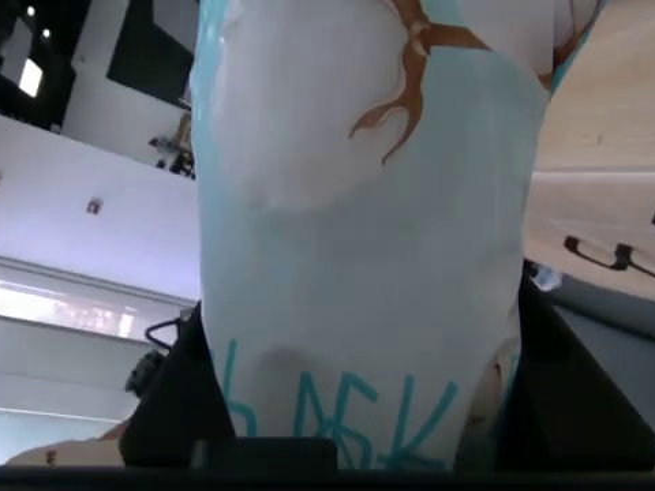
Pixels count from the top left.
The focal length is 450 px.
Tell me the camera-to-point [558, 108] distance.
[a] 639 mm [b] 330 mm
b

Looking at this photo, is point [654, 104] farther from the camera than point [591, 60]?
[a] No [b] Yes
a

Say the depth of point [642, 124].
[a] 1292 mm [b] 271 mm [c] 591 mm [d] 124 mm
b

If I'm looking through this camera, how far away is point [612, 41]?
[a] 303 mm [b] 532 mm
a

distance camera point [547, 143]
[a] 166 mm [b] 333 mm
b

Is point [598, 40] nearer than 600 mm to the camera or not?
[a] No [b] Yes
b

